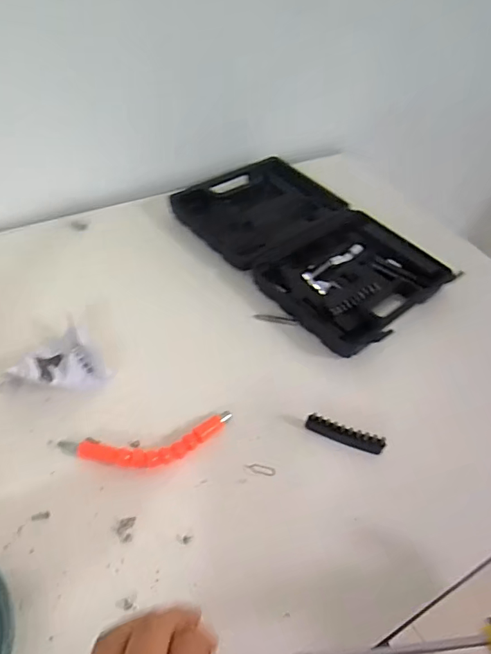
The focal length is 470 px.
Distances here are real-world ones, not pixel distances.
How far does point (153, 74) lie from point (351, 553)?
1007mm

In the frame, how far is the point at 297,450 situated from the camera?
1.465ft

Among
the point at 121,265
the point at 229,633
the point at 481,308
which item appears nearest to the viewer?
the point at 229,633

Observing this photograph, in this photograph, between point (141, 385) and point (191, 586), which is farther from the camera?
point (141, 385)

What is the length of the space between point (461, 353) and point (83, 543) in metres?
0.637

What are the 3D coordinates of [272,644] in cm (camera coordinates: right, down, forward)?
(2.0, 23.6, 35.1)

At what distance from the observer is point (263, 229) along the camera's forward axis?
2.081 feet

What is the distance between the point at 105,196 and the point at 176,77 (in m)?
0.305

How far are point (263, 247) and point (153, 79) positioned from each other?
64.5 cm

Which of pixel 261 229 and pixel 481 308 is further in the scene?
pixel 481 308

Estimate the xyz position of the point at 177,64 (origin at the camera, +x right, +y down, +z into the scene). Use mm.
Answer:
(-146, -564, 1017)

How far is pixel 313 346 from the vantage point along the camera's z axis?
520mm

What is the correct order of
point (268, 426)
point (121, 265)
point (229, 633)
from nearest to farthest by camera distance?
point (229, 633), point (268, 426), point (121, 265)

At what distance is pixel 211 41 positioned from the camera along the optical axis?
0.993 meters

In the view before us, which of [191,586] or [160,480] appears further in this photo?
[160,480]

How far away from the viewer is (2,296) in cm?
55.1

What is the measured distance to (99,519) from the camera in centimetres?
39.4

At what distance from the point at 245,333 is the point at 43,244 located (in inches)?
11.36

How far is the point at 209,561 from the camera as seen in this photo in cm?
38.3

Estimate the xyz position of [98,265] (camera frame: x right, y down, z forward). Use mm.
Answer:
(-186, -78, 599)

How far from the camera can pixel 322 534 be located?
1.316ft

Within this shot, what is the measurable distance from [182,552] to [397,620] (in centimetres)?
17.2

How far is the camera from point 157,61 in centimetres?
100.7
